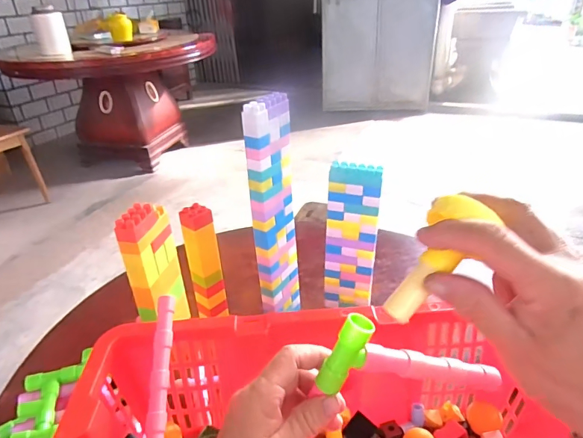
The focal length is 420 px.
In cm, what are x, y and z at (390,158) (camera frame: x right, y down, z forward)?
(57.1, -35.3, 241.8)

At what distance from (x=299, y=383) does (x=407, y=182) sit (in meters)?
2.094

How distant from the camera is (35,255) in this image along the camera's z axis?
1.668 m

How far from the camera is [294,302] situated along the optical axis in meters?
0.683

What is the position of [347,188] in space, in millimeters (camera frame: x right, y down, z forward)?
(73, -40, 547)

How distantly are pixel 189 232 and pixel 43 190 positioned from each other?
71.57 inches

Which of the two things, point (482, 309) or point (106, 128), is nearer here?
point (482, 309)

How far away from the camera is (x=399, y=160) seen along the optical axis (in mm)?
2368

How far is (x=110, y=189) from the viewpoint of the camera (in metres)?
2.128

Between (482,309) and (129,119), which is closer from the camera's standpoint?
(482,309)

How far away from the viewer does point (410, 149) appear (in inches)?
93.75

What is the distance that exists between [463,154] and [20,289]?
84.76 inches

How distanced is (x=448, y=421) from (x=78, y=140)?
2.393 meters

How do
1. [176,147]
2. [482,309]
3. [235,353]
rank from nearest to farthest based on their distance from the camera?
[482,309]
[235,353]
[176,147]

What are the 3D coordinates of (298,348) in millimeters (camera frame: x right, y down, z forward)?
(5, 90, 290)

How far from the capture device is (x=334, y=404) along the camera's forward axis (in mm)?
284

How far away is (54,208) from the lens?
187.3cm

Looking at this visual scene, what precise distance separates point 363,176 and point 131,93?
6.477 ft

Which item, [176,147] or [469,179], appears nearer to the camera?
[469,179]

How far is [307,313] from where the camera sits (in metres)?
0.450

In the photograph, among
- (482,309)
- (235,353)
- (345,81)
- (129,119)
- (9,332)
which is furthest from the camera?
(345,81)

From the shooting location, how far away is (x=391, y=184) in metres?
2.343

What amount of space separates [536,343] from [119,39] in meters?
2.207
